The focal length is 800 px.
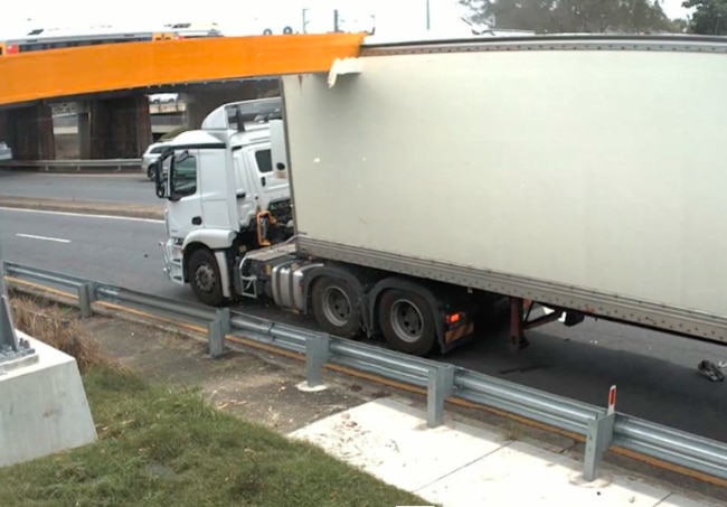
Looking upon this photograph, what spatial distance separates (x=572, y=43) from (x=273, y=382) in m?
4.49

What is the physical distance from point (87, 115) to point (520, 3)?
29.3 m

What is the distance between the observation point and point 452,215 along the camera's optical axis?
817 centimetres

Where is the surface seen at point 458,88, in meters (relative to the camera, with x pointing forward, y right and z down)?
(7.89, 0.94, -1.63)

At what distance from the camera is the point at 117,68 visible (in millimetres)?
7223

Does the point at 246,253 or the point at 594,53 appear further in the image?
the point at 246,253

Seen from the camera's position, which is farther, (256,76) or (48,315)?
(48,315)

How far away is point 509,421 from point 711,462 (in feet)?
6.80

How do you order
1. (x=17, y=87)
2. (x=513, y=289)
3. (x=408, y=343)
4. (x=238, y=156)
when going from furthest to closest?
(x=238, y=156), (x=408, y=343), (x=513, y=289), (x=17, y=87)

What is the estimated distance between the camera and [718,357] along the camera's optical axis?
9.02 m

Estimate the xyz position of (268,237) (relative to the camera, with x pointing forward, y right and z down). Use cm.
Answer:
(1182, -140, -23)

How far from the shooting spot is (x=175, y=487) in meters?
5.33

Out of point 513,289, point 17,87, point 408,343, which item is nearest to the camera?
point 17,87

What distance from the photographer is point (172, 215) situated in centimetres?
1227

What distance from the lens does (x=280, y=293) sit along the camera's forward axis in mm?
10891

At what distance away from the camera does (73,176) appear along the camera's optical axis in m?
43.5

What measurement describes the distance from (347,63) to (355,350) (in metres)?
3.20

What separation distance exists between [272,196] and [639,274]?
630 centimetres

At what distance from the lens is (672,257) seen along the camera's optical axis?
6.51 m

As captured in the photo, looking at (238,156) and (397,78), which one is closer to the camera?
(397,78)

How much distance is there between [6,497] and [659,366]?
6.72 meters

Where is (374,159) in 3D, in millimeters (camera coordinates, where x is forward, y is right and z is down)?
(8883, 119, -1048)

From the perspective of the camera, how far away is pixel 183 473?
18.1 feet
